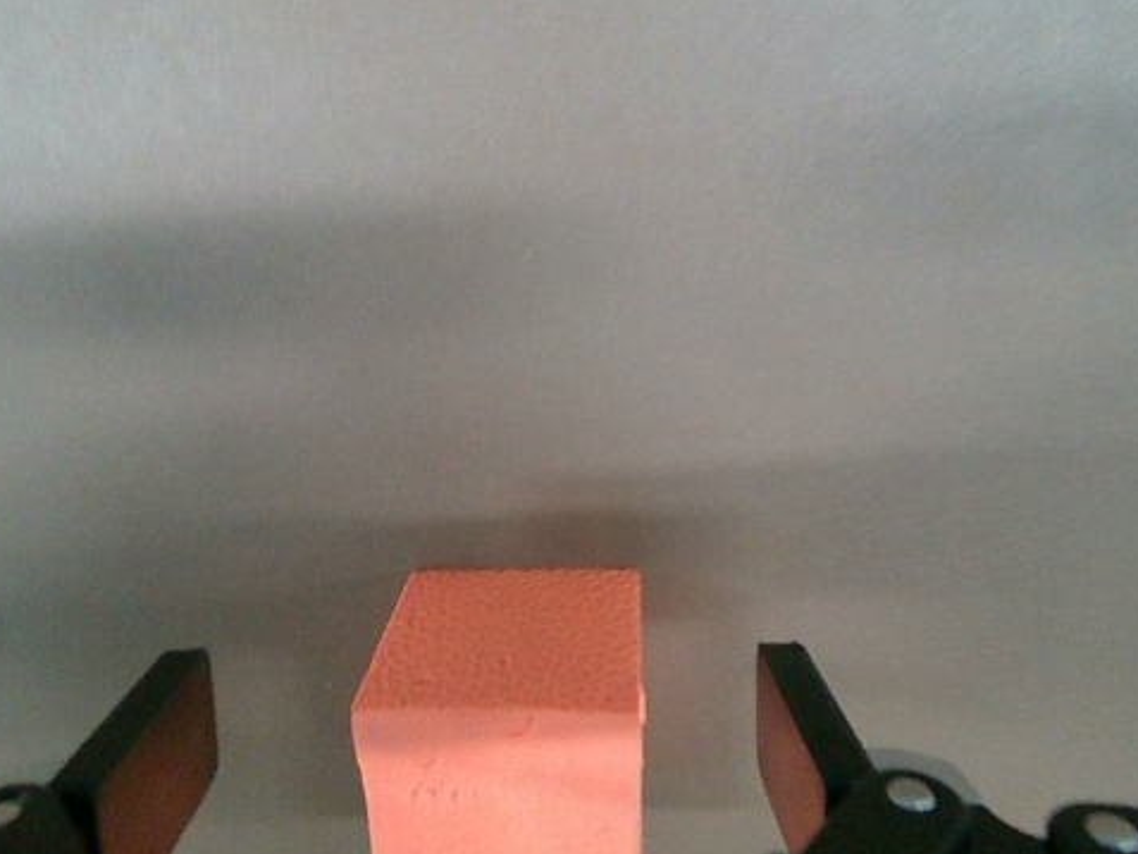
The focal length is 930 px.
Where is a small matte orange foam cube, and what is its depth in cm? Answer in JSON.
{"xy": [497, 714], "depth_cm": 17.1}
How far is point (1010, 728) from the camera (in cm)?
24.2
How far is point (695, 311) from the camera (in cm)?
22.5
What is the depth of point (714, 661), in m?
0.245
